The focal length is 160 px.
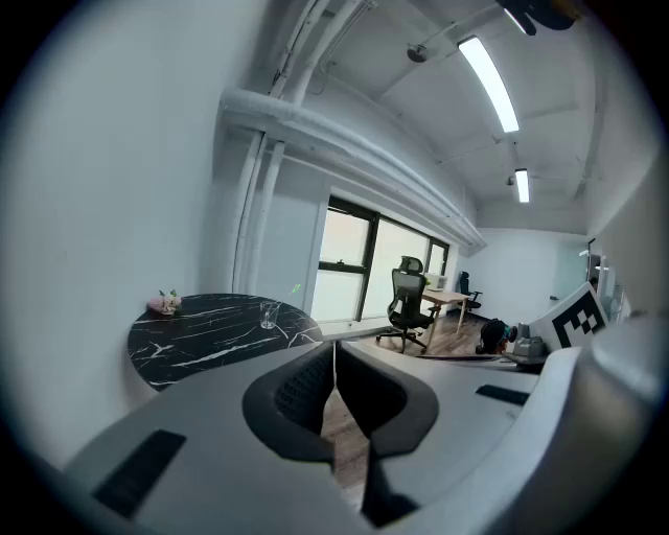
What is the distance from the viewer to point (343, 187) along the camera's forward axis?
1.748 meters

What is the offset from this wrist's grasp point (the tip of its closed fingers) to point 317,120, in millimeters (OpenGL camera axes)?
(-136, 1135, -813)

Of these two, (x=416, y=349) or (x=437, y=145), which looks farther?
(x=437, y=145)

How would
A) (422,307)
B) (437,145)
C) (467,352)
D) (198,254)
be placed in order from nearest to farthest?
(198,254) → (467,352) → (437,145) → (422,307)

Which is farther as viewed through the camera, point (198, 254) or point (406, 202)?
point (406, 202)

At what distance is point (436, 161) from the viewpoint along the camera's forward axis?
2.421 m

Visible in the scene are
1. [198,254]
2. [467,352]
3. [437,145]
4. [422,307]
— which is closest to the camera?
[198,254]

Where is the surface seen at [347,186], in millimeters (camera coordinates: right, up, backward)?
(156, 955, -1768)

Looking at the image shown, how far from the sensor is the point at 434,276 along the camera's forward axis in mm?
2421

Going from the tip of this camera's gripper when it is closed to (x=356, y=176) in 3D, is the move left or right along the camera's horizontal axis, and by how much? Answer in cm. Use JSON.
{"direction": "right", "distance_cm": 27.0}

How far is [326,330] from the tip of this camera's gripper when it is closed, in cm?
211.4

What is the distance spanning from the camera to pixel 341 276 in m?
2.321

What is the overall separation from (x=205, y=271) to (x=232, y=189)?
0.781m

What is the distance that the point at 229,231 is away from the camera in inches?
43.25

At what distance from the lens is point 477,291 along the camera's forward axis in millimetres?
3641

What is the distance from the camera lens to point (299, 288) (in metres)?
1.708

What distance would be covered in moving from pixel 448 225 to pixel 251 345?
150.12 inches

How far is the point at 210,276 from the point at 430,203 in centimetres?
288.2

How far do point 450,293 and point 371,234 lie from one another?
71.71 inches

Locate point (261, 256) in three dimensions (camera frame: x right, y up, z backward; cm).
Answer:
(-70.6, 9.5, -145.5)

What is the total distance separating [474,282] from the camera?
3757 millimetres

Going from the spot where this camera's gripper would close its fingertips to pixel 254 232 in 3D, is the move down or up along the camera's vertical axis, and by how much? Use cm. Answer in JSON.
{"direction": "up", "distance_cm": 32.8}

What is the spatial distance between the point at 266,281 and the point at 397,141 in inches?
103.28

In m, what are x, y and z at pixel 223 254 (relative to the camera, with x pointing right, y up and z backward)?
(-1.012, 0.107, -1.264)

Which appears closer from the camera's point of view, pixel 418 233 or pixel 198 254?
pixel 198 254

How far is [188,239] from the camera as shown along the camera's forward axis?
35.35 inches

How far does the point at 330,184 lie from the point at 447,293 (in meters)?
2.609
